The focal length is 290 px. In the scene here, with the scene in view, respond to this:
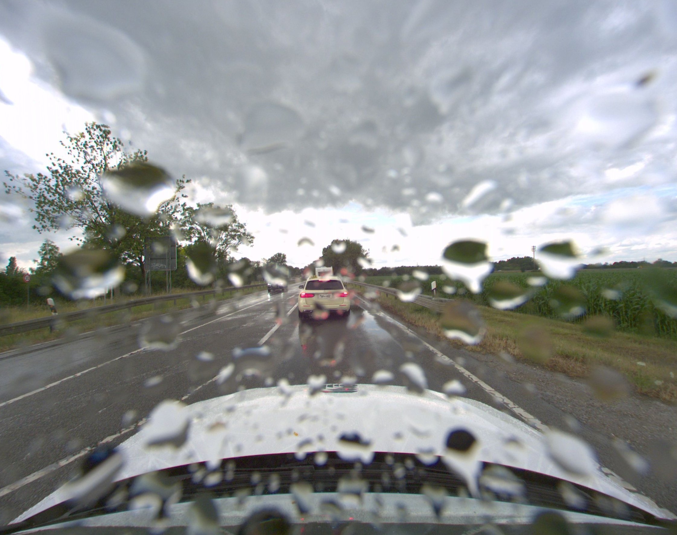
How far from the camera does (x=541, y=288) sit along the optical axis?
15.6m

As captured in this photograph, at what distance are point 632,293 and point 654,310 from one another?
100 centimetres

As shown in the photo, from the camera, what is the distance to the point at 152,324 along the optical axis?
10.3 metres

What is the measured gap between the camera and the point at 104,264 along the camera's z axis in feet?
117

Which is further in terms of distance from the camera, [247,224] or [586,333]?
[247,224]

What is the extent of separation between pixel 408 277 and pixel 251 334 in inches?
1454

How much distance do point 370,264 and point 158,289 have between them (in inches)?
1888

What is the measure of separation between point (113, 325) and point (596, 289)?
59.8 ft

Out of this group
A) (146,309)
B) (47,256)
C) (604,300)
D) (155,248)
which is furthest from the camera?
(47,256)

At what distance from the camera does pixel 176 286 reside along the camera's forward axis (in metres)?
56.0

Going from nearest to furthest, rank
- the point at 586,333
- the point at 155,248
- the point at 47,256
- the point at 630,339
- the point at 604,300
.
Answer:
the point at 630,339 → the point at 586,333 → the point at 604,300 → the point at 155,248 → the point at 47,256

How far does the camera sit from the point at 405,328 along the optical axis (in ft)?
26.9

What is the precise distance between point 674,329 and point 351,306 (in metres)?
9.38

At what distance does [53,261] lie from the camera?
29776mm

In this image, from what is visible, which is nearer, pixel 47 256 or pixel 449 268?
pixel 449 268

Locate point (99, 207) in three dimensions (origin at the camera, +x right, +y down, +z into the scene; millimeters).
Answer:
(-18911, -4633, 22571)

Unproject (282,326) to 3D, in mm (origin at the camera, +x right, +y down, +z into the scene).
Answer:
(-1724, 1752, 8740)

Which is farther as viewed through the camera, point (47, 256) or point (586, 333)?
point (47, 256)

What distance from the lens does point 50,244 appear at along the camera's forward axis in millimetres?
29801

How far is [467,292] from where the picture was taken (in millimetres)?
22144

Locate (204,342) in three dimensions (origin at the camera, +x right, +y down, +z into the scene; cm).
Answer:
(-314, 174, 671)

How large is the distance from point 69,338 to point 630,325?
57.9ft

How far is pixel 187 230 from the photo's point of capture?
32879 millimetres
